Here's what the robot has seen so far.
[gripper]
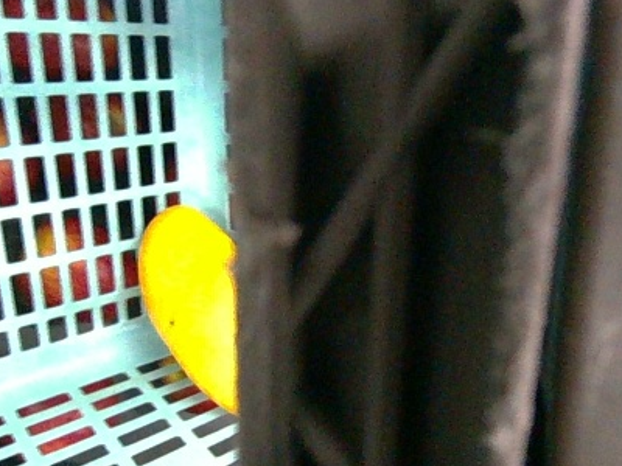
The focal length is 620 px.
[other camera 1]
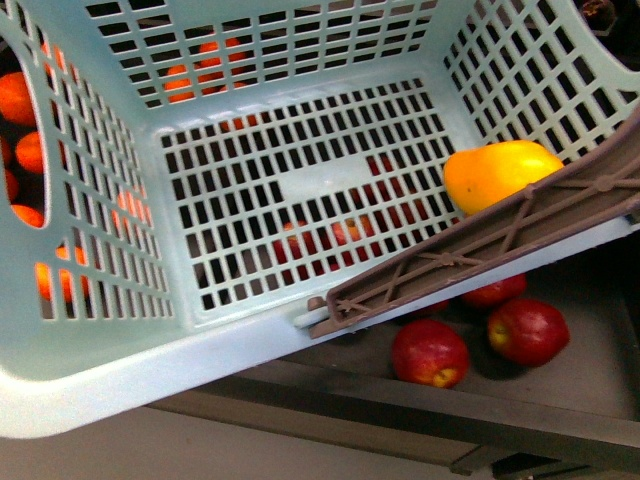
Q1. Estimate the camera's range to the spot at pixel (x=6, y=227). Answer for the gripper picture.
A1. ~0.305m

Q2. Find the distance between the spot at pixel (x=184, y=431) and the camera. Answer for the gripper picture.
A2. ~0.301m

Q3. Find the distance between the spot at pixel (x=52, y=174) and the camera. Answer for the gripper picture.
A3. ~0.304m

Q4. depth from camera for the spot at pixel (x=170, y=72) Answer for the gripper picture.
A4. ~0.331m

